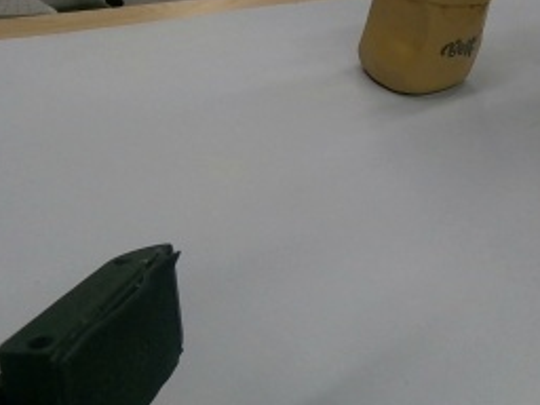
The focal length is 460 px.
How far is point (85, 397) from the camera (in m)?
0.06
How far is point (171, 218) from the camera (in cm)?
20.6
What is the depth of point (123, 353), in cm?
7.0
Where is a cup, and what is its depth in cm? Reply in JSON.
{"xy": [425, 36], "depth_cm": 28.6}
